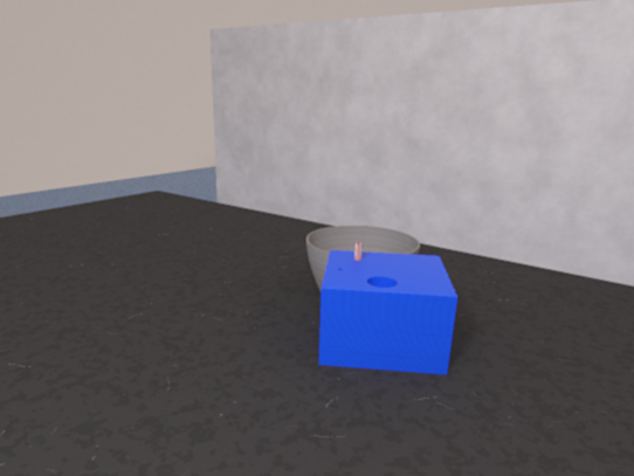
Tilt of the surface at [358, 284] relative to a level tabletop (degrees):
1 deg
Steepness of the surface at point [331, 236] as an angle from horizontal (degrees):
82 deg
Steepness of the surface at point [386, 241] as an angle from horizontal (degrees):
80 deg
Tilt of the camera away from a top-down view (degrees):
74 deg
